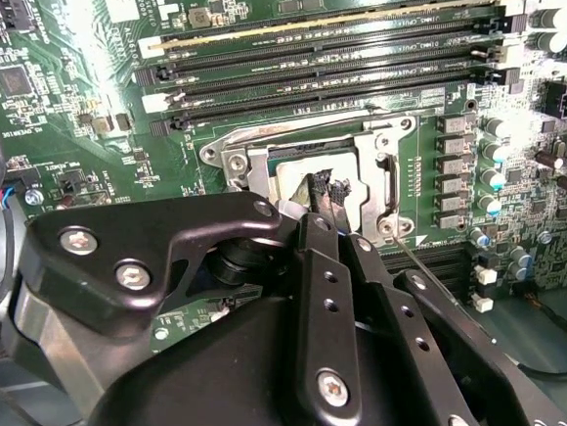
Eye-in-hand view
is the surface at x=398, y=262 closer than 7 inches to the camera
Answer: no
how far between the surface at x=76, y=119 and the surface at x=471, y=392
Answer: roughly 7 inches
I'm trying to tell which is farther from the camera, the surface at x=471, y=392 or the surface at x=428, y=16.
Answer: the surface at x=428, y=16
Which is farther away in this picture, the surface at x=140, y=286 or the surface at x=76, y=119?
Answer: the surface at x=76, y=119
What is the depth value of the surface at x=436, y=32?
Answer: roughly 6 inches
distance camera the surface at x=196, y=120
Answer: roughly 7 inches
